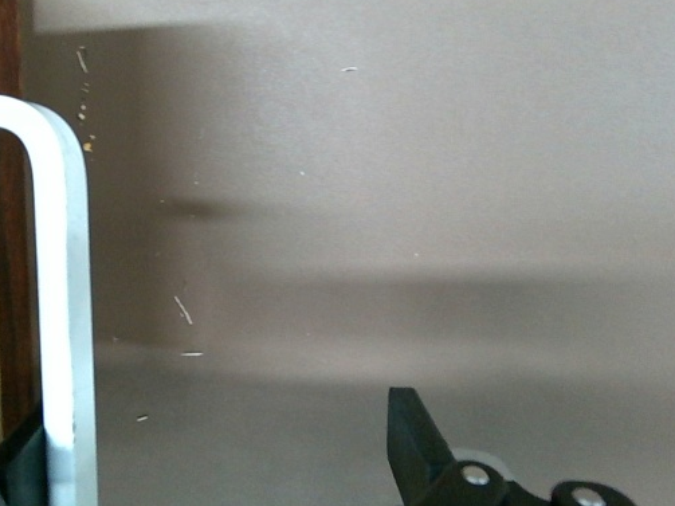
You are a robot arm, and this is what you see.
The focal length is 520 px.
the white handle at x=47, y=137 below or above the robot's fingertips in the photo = above
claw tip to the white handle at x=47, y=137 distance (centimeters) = 9.9
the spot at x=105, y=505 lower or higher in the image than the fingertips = lower
